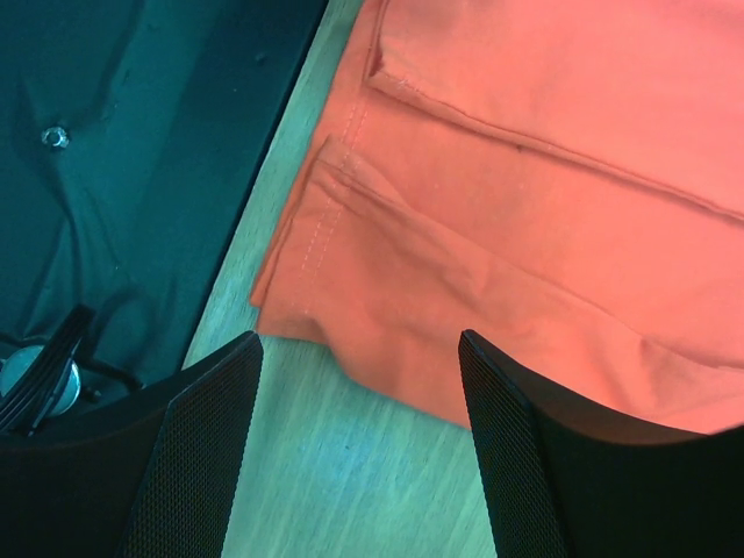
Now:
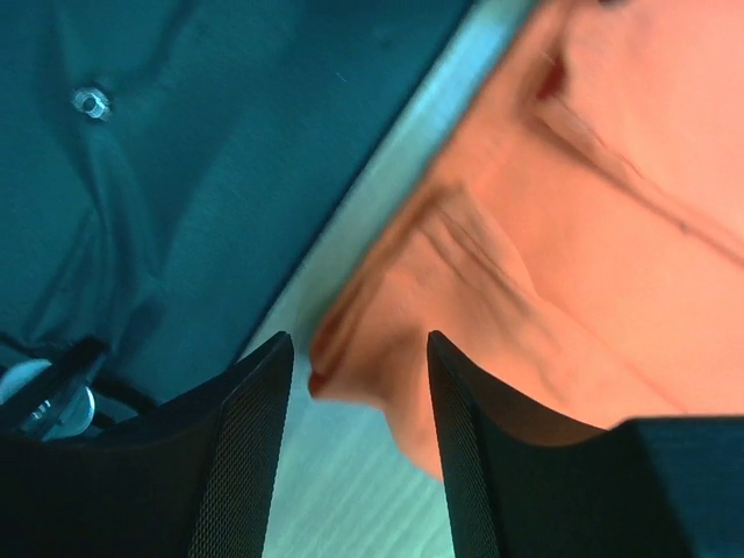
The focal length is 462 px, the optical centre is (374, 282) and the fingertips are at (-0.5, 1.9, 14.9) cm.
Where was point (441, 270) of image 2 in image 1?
[333, 207]
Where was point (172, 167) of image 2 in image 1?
[120, 175]
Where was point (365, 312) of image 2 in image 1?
[282, 252]
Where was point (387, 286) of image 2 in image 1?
[296, 229]
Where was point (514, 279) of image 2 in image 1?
[387, 197]
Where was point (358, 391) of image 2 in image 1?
[290, 322]
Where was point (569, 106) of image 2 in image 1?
[390, 75]
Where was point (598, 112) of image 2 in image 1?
[415, 75]
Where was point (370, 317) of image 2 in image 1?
[287, 255]
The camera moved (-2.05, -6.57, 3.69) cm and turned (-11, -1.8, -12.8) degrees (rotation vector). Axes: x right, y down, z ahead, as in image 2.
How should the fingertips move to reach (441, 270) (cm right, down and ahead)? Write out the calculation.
Match in image 1: (333, 207)
Lens distortion: small
With the camera's turn undone = (333, 207) rotated by (11, 1.8, 12.8) degrees = (374, 107)
Disparity in y = 107 - 270 = -163 px
Pixels from centre = 107 - 282 = -175 px
Depth = (focal length · move down - pixels from centre · move ahead) / disparity = (462 · (-6.57) - (-175) · 3.69) / (-163) = (-3035.34 - (-645.75)) / (-163) = -2389.59 / (-163) = 14.7 cm
Right of the camera = (x - centre x) · depth / focal length = (441 - 374) · 14.7 / 462 = 2.1 cm
Down from the camera = (y - centre y) · depth / focal length = (270 - 282) · 14.7 / 462 = -0.4 cm
From the fingertips = (right, down, depth) - fingertips = (2.1, -0.4, 14.7) - (-0.5, 1.9, 14.9) = (2.6, -2.3, -0.2) cm
Between the fingers? no
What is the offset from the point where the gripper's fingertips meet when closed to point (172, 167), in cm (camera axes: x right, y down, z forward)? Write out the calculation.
Match in image 1: (120, 175)
Lens distortion: small
With the camera's turn undone = (120, 175) rotated by (11, 1.8, 12.8) degrees = (161, 22)
Disparity in y = 22 - 167 = -145 px
Pixels from centre = 22 - 282 = -260 px
Depth = (focal length · move down - pixels from centre · move ahead) / disparity = (462 · (-6.57) - (-260) · 3.69) / (-145) = (-3035.34 - (-959.4)) / (-145) = -2075.94 / (-145) = 14.3 cm
Right of the camera = (x - centre x) · depth / focal length = (172 - 374) · 14.3 / 462 = -6.3 cm
Down from the camera = (y - centre y) · depth / focal length = (167 - 282) · 14.3 / 462 = -3.6 cm
From the fingertips = (right, down, depth) - fingertips = (-6.3, -3.6, 14.3) - (-0.5, 1.9, 14.9) = (-5.8, -5.5, -0.6) cm
Between the fingers? no
